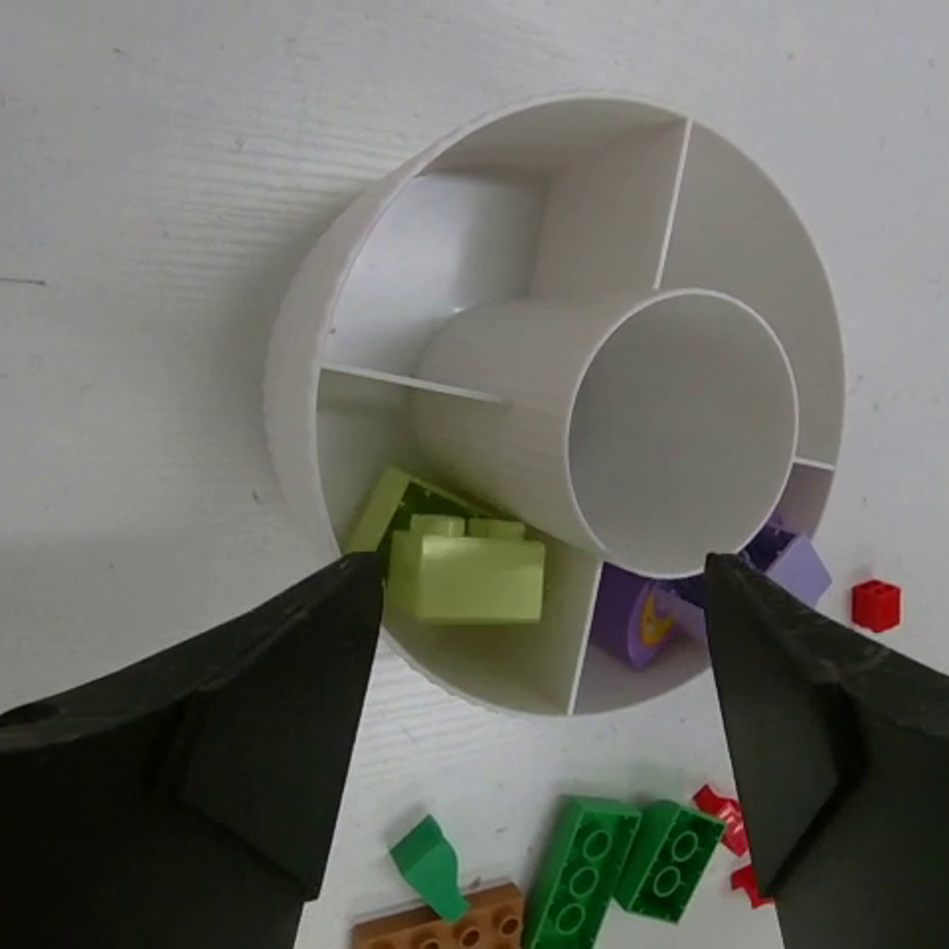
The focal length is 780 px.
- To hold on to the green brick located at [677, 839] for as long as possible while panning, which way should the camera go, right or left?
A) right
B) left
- A
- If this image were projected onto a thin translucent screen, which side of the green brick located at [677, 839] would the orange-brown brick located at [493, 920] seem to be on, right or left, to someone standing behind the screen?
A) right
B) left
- A
